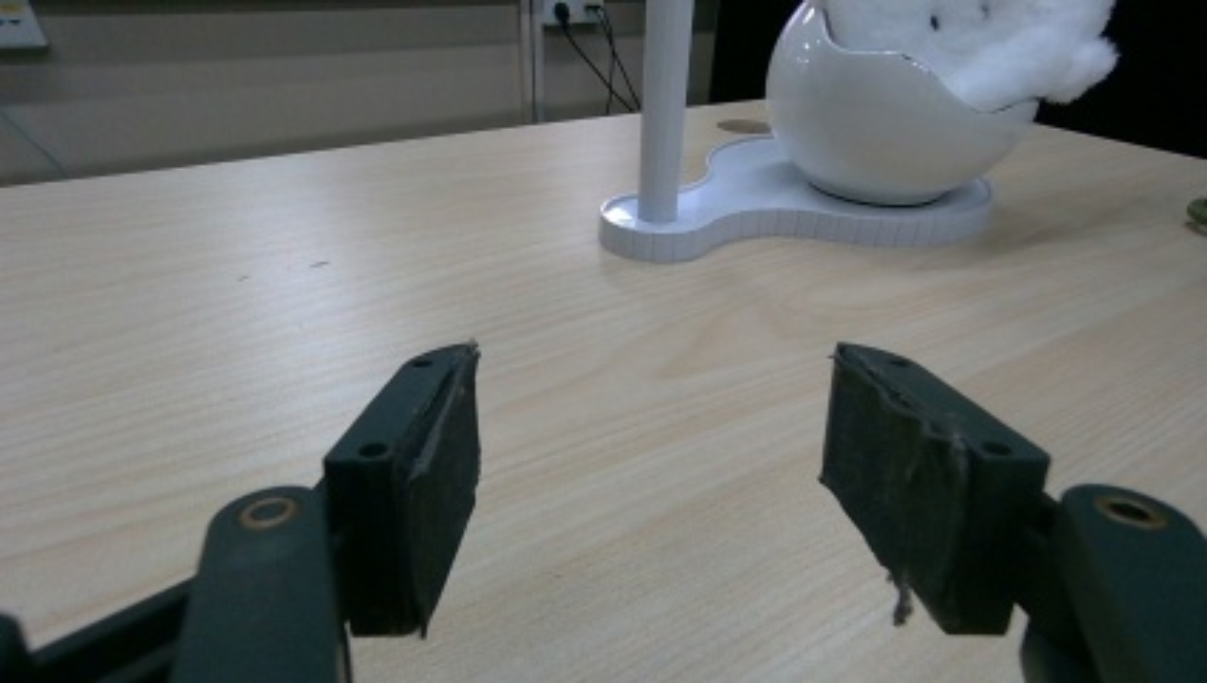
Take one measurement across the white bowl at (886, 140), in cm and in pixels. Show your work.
True span ≈ 11.6 cm
Edges: (770, 73), (982, 170)
Span in the image = sqrt((982 - 770)^2 + (170 - 73)^2) = 233 px
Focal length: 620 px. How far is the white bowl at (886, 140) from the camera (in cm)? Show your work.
Depth = focal length * true span / span in the image = 620 * 11.6 / 233 = 30.9 cm
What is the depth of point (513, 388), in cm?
21.1
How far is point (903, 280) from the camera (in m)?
0.29
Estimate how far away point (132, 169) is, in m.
1.21
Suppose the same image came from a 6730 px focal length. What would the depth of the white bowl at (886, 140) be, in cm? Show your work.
Depth = focal length * true span / span in the image = 6730 * 11.6 / 233 = 335.1 cm
